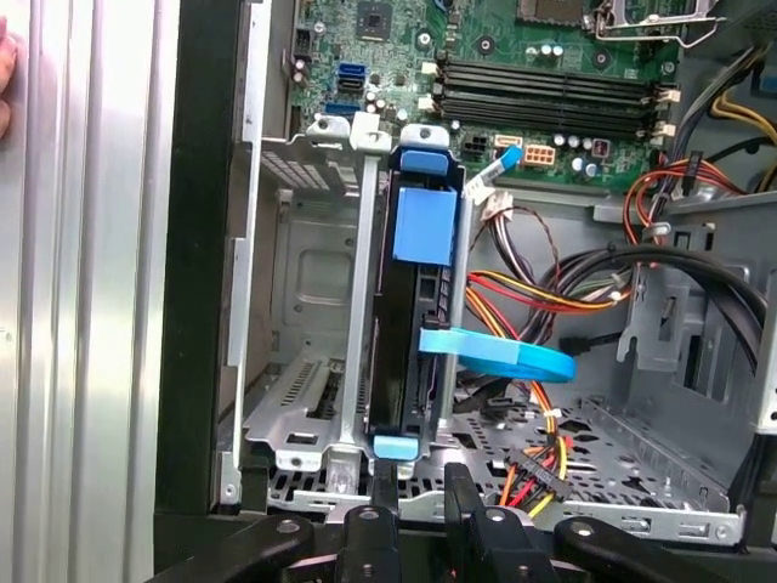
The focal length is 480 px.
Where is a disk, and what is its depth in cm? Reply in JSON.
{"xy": [407, 352], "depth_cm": 18.1}
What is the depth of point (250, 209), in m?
0.161
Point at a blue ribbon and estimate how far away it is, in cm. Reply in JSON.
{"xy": [498, 357], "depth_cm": 16.2}
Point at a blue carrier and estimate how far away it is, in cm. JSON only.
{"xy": [425, 224], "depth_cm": 17.2}
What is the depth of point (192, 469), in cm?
16.3
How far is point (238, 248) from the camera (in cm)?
16.1
